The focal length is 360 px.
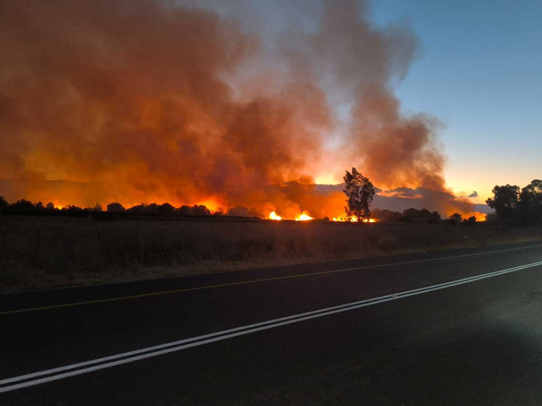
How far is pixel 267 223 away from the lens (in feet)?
160

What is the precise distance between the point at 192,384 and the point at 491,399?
9.63 feet

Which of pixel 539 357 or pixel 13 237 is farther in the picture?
pixel 13 237

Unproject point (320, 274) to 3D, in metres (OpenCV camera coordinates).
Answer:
(1.65, 2.41, 12.03)

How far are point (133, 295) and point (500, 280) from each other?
1019cm

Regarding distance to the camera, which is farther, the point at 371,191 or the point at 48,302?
the point at 371,191

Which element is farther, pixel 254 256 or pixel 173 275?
pixel 254 256

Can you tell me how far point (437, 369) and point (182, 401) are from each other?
2.86 metres

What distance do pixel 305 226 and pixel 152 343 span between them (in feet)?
92.5

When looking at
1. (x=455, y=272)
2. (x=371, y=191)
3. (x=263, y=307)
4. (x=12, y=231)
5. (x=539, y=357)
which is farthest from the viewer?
(x=371, y=191)

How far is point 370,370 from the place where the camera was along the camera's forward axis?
4.06 m

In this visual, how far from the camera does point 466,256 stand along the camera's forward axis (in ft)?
58.7

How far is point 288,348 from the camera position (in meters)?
4.72

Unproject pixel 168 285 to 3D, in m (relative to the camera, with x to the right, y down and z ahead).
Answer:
(-2.90, 2.33, 10.15)

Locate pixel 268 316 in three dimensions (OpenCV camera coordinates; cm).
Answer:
(-4, 202, 642)

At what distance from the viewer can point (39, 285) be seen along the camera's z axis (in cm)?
1008

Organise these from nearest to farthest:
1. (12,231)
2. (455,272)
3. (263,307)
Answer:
(263,307) → (455,272) → (12,231)

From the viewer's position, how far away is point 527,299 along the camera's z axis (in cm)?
794

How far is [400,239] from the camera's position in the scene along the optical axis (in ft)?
90.3

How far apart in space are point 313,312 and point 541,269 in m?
10.9

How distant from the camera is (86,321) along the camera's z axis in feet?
20.1

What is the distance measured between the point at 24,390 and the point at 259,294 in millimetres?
5471

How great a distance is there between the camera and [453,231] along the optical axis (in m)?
36.2
